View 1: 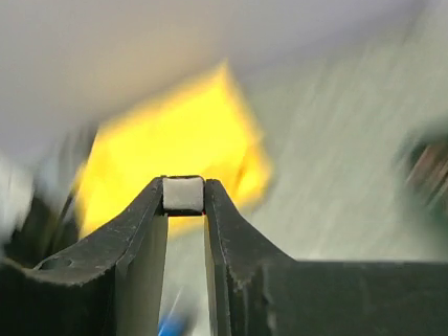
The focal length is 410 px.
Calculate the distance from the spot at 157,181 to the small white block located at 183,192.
0.8 inches
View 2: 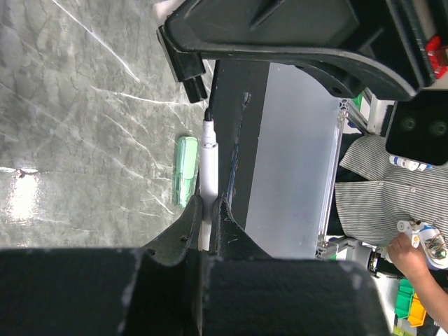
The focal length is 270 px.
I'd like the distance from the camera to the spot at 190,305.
2.6 inches
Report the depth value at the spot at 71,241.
9.5 inches
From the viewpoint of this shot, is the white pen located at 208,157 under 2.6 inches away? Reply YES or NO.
NO
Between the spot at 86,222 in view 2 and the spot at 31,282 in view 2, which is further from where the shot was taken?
the spot at 86,222 in view 2
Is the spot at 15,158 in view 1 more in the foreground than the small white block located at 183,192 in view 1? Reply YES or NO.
NO
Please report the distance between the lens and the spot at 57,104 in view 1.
28.8 inches
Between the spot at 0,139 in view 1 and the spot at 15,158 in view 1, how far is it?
2.0 inches
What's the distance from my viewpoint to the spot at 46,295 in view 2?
1.2 inches
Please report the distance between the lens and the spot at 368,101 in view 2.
36.4 inches
